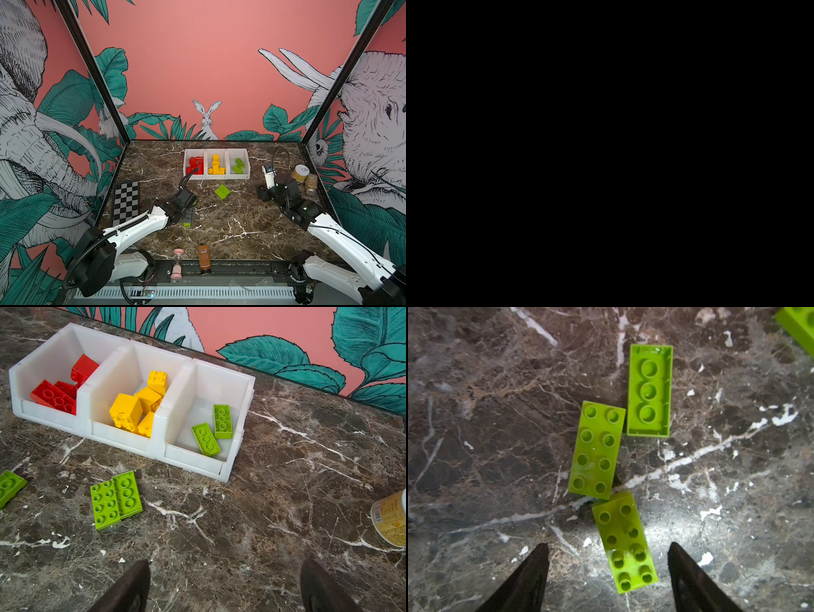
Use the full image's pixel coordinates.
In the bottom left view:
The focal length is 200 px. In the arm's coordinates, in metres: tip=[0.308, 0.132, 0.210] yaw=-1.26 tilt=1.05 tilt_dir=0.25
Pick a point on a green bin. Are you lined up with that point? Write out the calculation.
Green bin: at (197, 459)
Spot straight below the gripper: (206, 586)
Error right in the picture: about -0.021 m
Error up in the picture: about 0.155 m
Picture right, in the arm's axes = (cos(yaw), sin(yaw)) = (cos(-1.26), sin(-1.26)) = (0.306, -0.952)
Picture up, in the arm's axes = (-sin(yaw), cos(yaw)) = (0.952, 0.306)
Move = error right * picture right + error up * picture up = -0.021 * (0.306, -0.952) + 0.155 * (0.952, 0.306) = (0.141, 0.067) m
Goal = tip + move = (0.308, 0.132) + (0.141, 0.067) = (0.449, 0.199) m
Length of the move = sqrt(0.141^2 + 0.067^2) = 0.156 m
Lined up (within 0.02 m)? 0.156 >= 0.02, so no
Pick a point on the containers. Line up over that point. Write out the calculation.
Containers: at (85, 397)
Spot straight below the gripper: (206, 586)
Error right in the picture: about -0.191 m
Error up in the picture: about 0.223 m
Picture right, in the arm's axes = (cos(yaw), sin(yaw)) = (cos(-1.26), sin(-1.26)) = (0.306, -0.952)
Picture up, in the arm's axes = (-sin(yaw), cos(yaw)) = (0.952, 0.306)
Move = error right * picture right + error up * picture up = -0.191 * (0.306, -0.952) + 0.223 * (0.952, 0.306) = (0.154, 0.250) m
Goal = tip + move = (0.308, 0.132) + (0.154, 0.250) = (0.462, 0.382) m
Length of the move = sqrt(0.154^2 + 0.250^2) = 0.294 m
Lined up to begin with (within 0.02 m)? 0.294 >= 0.02, so no
